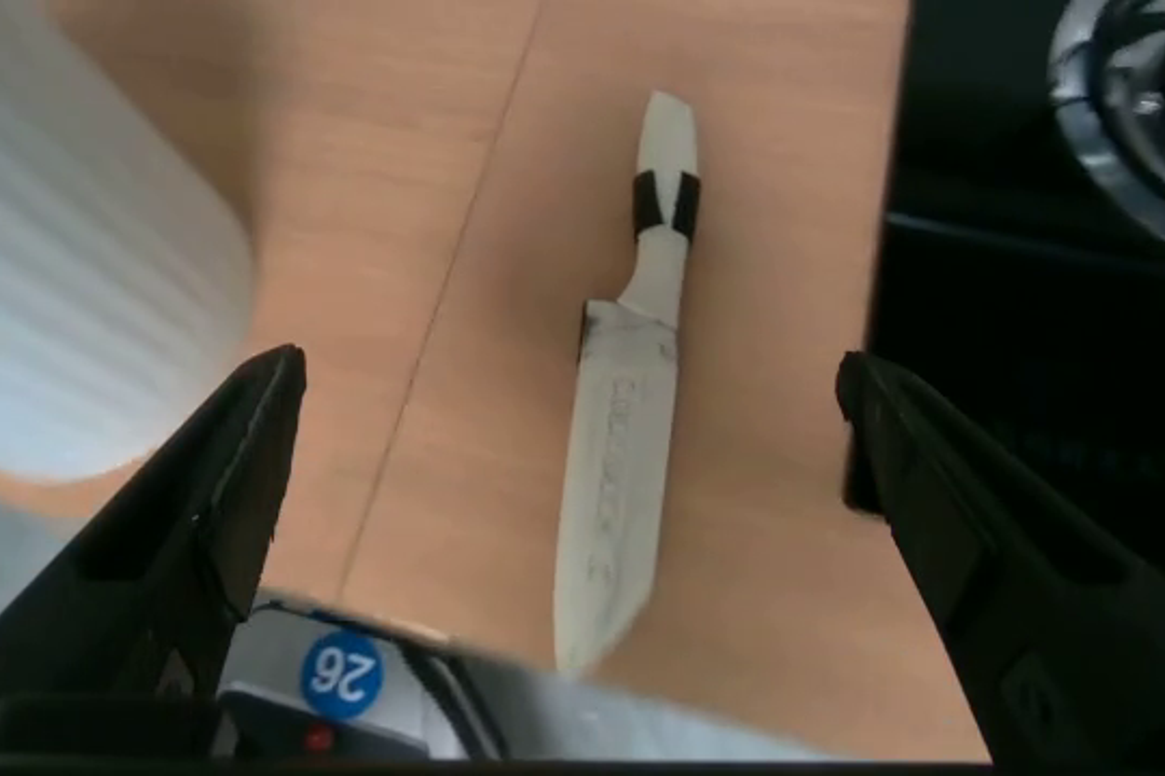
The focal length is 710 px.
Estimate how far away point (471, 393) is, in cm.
30.5
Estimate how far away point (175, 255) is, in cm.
28.3
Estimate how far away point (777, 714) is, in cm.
25.6
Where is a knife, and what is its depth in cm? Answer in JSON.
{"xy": [626, 432], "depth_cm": 28.6}
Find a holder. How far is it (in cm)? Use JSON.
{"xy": [14, 257], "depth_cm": 21.2}
